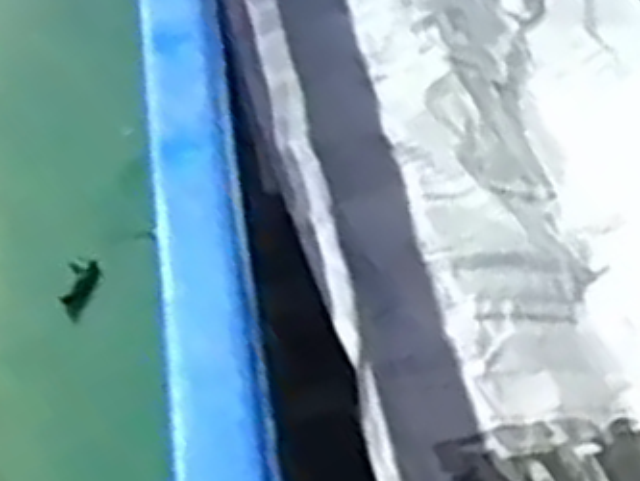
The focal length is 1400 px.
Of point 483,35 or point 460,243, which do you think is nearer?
point 460,243

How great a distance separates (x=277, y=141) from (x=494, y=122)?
0.09 m

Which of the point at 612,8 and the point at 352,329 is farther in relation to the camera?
the point at 612,8

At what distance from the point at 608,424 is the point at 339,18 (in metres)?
0.21

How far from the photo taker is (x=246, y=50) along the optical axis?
1.924 feet

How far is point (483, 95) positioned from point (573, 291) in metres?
0.10

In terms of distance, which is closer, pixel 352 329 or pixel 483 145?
pixel 352 329

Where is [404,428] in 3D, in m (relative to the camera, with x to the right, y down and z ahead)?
(0.029, 0.063, 0.474)

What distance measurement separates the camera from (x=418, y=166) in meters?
0.54

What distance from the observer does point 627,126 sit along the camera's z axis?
55.8cm

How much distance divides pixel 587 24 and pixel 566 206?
0.09 meters

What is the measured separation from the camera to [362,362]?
487 mm

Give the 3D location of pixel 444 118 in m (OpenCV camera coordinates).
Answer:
(0.049, -0.048, 0.552)

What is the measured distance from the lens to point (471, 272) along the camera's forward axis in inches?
19.94

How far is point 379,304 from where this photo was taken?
1.640ft

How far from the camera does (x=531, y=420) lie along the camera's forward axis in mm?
475

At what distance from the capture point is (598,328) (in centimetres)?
51.5

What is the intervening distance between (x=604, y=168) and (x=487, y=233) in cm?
6.5

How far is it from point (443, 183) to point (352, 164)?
3.6 centimetres

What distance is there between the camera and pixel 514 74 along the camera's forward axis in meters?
0.59

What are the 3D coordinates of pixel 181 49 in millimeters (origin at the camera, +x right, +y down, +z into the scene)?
(-38, -53, 393)
